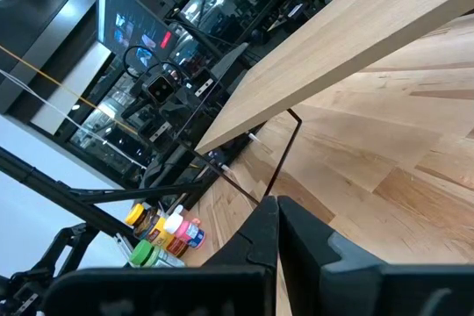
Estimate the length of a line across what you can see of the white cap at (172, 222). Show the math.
Real span ≈ 4.0 cm
Opposite edges: (166, 231), (179, 214)
Apparent span = √((179 − 166)² + (231 − 214)²) = 21 px
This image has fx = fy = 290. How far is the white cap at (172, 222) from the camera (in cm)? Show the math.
Depth = focal length × real span / apparent span = 290 × 4.0 / 21 = 55.2 cm
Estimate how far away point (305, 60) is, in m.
0.286
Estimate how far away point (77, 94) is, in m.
2.803
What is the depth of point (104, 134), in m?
2.900
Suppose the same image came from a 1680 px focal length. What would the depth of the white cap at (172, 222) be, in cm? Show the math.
Depth = focal length × real span / apparent span = 1680 × 4.0 / 21 = 320.0 cm
